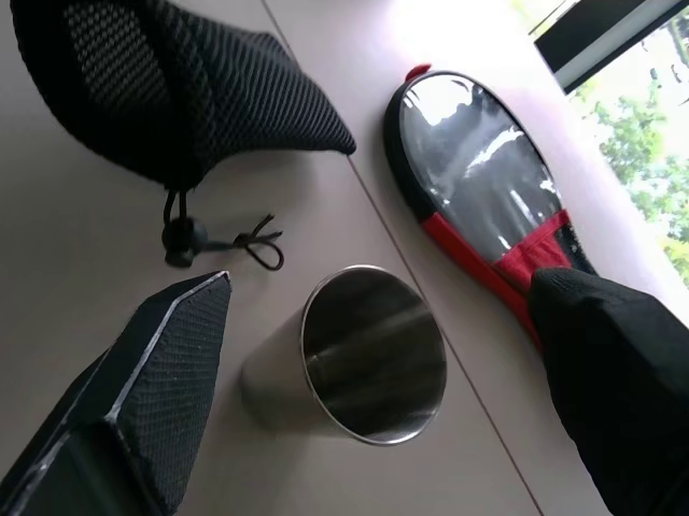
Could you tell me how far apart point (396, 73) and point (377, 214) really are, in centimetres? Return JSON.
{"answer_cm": 17.6}
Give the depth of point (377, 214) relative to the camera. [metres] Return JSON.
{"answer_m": 0.296}
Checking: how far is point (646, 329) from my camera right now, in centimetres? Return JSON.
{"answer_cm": 6.4}
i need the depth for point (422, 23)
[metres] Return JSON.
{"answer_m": 0.470}
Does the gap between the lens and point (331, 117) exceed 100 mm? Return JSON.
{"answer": true}
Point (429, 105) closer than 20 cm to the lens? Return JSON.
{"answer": false}
